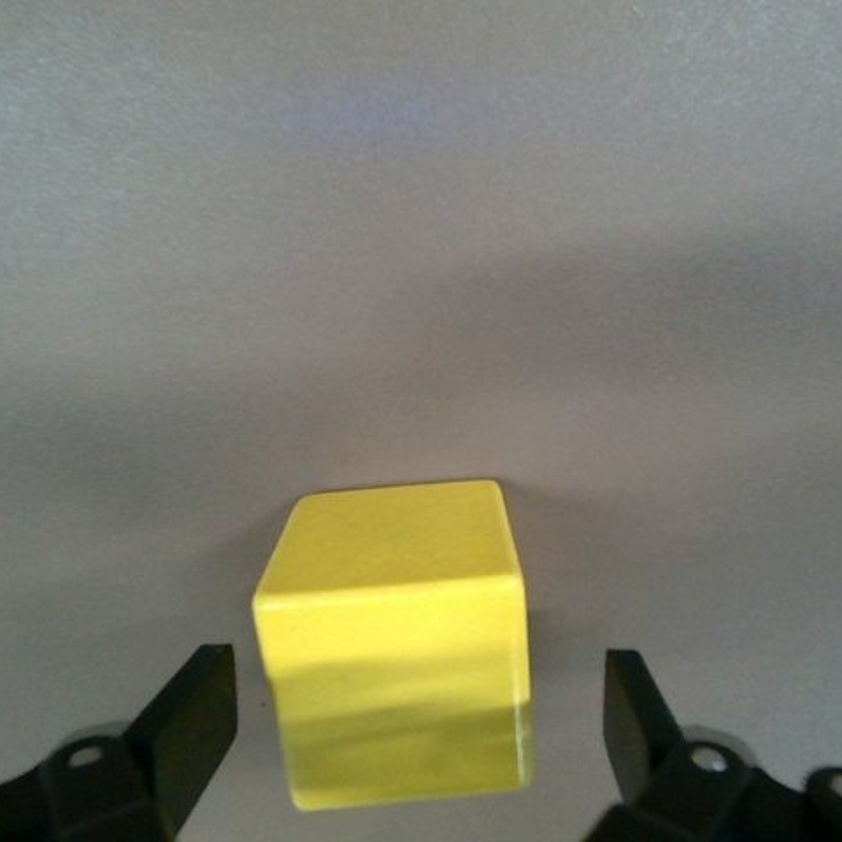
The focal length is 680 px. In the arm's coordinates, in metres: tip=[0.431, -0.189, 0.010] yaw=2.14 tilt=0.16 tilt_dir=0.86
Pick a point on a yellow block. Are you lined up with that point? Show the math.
Yellow block: at (399, 641)
Where the gripper would land: (426, 670)
Error right in the picture ≈ -0.005 m
Error up in the picture ≈ 0.028 m
Picture right, in the arm's axes = (cos(yaw), sin(yaw)) = (cos(2.14), sin(2.14)) = (-0.539, 0.842)
Picture up, in the arm's axes = (-sin(yaw), cos(yaw)) = (-0.842, -0.539)
Move = error right × picture right + error up × picture up = -0.005 × (-0.539, 0.842) + 0.028 × (-0.842, -0.539) = (-0.021, -0.019) m
New position = tip + move = (0.431, -0.189) + (-0.021, -0.019) = (0.410, -0.208) m
Distance to move = √((-0.021)² + (-0.019)²) = 0.028 m
Lined up (within 0.02 m)? 0.028 ≥ 0.02, so no
